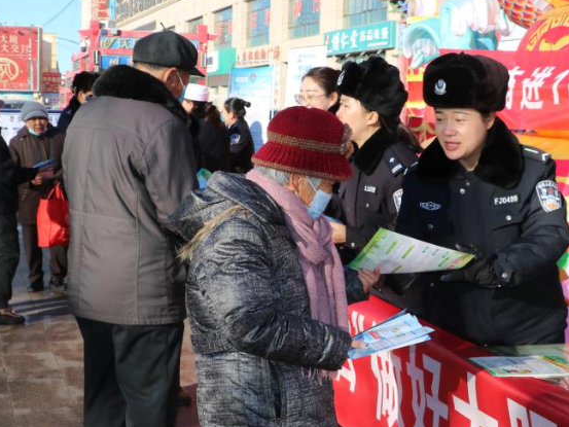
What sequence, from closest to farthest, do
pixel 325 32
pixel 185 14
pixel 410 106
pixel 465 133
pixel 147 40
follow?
pixel 465 133 → pixel 147 40 → pixel 410 106 → pixel 325 32 → pixel 185 14

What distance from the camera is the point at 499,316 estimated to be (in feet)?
11.0

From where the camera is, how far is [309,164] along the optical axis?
96.1 inches

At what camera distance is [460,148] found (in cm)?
329

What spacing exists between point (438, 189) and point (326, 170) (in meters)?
1.11

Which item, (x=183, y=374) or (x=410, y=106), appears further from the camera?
(x=410, y=106)

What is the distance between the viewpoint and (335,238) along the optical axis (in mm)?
3203

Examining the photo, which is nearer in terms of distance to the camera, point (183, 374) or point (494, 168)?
point (494, 168)

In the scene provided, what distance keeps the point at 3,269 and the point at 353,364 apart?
4039 mm

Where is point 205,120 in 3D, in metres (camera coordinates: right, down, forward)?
(-0.77, -0.90, 9.10)

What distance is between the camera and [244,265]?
229 cm

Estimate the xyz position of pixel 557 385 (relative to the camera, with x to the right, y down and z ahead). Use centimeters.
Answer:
(82, 51, 276)

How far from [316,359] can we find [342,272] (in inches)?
12.3

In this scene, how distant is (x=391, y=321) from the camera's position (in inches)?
108

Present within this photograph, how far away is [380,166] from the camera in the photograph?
4.30m

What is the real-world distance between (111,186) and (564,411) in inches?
73.8

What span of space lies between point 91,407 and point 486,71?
2044mm

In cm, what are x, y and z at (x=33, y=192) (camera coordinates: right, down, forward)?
(-227, -19, 847)

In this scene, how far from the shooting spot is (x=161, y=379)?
11.9 ft

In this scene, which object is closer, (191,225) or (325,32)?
(191,225)

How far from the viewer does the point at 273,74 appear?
25.5 metres

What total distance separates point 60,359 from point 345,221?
9.01 feet

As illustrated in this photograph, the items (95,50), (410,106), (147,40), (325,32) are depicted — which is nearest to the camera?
(147,40)
